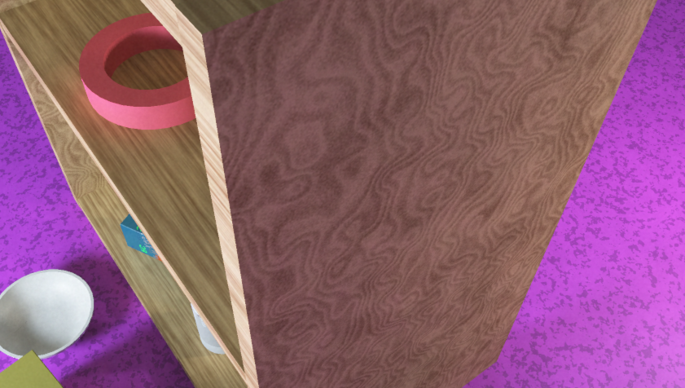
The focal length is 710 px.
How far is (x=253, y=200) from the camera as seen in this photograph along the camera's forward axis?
10.89 inches

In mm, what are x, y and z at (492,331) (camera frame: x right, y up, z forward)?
(135, -124, 640)

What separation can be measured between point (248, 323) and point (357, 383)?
0.604ft

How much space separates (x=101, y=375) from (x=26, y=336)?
0.307 ft

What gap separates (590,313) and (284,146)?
60.2 cm

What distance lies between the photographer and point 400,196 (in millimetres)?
352

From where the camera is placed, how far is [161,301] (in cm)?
74.8

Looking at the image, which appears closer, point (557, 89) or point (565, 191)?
point (557, 89)

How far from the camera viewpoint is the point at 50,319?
0.745m

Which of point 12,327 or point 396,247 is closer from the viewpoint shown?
point 396,247

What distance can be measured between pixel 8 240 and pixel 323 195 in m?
0.630

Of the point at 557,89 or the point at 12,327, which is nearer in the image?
the point at 557,89

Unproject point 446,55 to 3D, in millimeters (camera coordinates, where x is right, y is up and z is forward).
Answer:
(43, 57, 293)

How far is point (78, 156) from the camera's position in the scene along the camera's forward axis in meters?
0.788

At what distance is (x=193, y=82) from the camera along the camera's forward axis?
23.4 centimetres

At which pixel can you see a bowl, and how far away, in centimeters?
(43, 314), 74.9 centimeters

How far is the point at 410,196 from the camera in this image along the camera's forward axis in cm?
35.8

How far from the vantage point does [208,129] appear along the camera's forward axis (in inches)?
9.65
